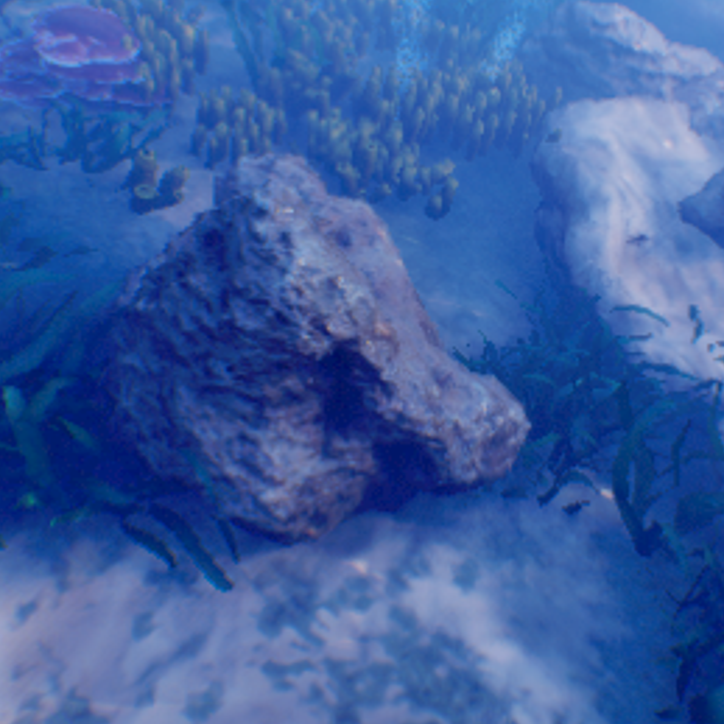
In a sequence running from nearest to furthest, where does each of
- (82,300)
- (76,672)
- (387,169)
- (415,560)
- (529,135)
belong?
(76,672) < (415,560) < (82,300) < (387,169) < (529,135)

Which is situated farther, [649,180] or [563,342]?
[649,180]

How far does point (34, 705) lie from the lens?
5.40m

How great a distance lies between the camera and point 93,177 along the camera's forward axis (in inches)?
344

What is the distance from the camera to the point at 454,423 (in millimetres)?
6206

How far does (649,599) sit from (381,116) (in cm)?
587

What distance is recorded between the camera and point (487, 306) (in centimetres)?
866

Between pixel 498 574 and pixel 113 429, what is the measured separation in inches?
108

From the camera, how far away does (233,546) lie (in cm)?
629

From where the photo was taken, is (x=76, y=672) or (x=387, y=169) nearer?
(x=76, y=672)

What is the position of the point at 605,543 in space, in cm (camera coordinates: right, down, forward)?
(183, 133, 658)

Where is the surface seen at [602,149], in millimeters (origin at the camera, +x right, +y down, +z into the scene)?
(2747, -2421, 9657)

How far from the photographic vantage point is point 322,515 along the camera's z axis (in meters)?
6.32

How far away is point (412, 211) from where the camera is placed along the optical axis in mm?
9457

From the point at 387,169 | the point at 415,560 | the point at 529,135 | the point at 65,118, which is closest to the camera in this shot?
the point at 415,560

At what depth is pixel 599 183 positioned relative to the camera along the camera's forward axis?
8.78 metres

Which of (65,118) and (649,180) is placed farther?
(649,180)

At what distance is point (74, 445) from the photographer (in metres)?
6.33

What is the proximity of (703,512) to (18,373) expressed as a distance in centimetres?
496

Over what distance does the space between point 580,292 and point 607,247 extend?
1.80 feet

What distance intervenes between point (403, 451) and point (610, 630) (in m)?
1.84

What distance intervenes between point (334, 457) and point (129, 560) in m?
1.41

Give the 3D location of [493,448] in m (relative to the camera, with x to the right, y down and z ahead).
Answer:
(0.98, 0.60, 6.46)
